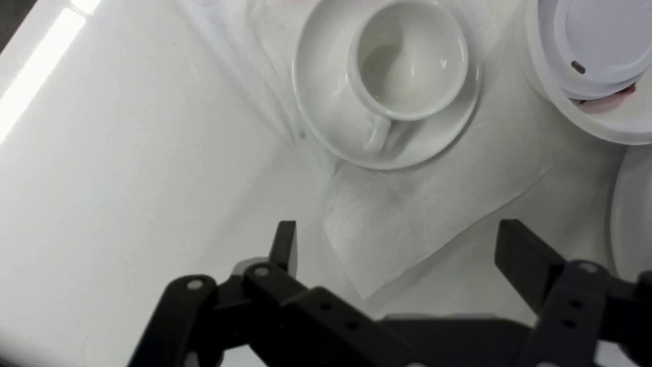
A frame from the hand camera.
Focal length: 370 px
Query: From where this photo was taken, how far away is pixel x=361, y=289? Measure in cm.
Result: 24.6 cm
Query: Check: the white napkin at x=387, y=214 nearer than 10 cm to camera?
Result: no
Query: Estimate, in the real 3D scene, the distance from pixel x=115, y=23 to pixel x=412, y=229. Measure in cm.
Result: 22.5 cm
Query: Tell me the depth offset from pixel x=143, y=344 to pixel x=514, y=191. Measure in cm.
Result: 17.8 cm
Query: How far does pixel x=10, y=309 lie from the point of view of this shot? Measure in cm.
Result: 23.5 cm
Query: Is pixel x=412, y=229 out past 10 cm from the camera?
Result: yes
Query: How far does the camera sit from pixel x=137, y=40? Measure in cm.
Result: 22.5 cm
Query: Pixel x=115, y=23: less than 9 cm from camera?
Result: no
